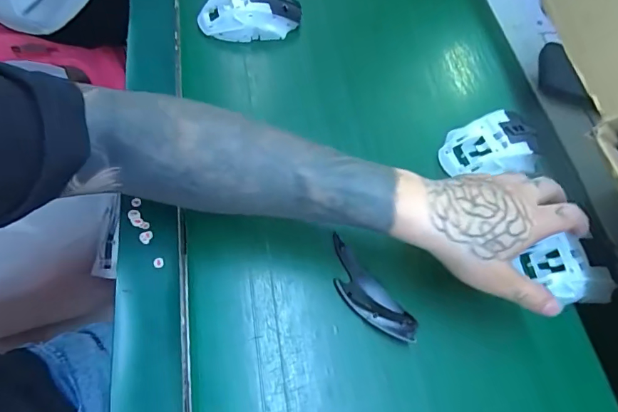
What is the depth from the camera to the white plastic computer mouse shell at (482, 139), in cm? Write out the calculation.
Edges: (438, 150), (538, 148)
True size across the line of sight ≈ 10.1 cm
Size in pixels = √((538 − 438)² + (150 − 148)²) = 100 px
Focal length ≈ 410 px
Distance from the camera = focal length × true size ÷ size in pixels = 410 × 10.1 ÷ 100 = 41.4 cm
